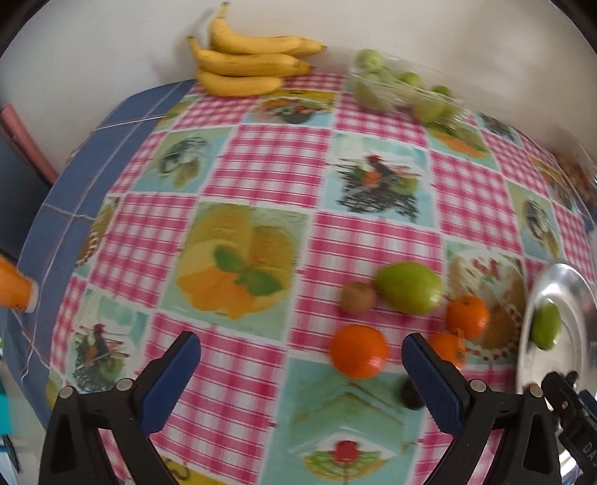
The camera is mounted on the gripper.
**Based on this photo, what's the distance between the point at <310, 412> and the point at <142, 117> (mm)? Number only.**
533

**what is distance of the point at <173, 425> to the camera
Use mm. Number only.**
136

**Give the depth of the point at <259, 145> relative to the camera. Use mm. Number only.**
270

